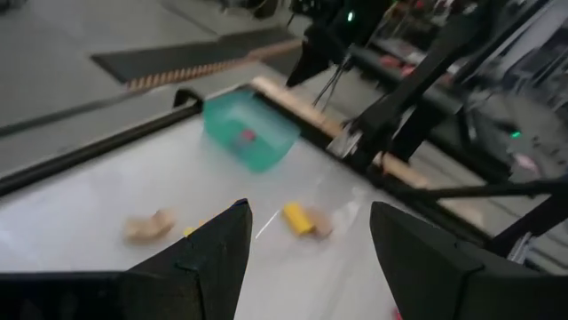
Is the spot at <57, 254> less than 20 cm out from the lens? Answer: No
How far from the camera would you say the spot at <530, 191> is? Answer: Approximately 53.4 cm
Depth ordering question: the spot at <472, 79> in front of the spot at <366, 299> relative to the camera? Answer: No
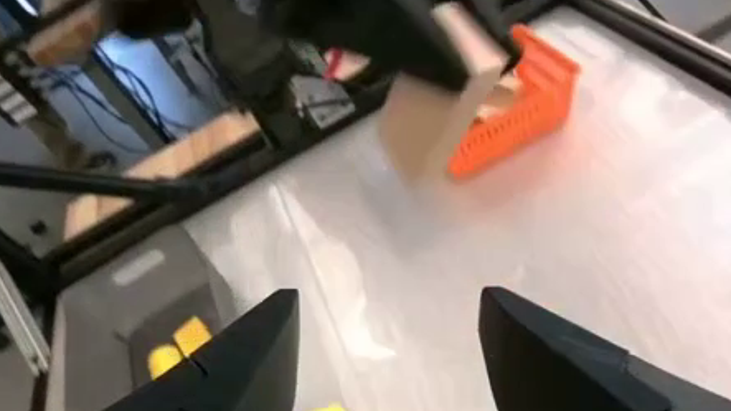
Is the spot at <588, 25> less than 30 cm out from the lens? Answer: No
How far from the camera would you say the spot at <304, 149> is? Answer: Approximately 67.6 cm
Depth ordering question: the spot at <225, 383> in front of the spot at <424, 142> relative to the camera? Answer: Yes
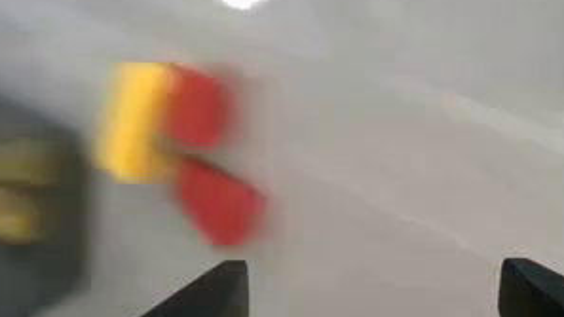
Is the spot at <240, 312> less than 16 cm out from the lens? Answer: Yes
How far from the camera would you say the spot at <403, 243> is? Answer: Approximately 30.3 cm
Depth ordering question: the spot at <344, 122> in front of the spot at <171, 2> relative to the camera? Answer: Yes
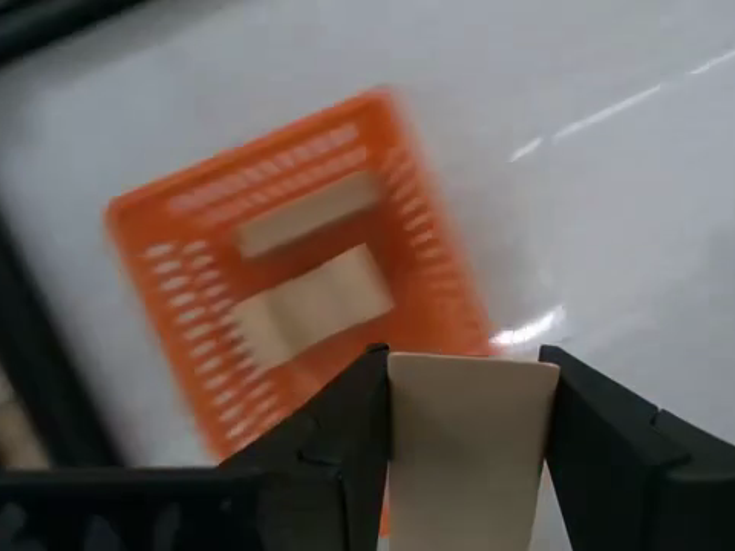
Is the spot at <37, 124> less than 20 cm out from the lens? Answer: No
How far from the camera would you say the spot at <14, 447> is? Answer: Approximately 25.3 cm
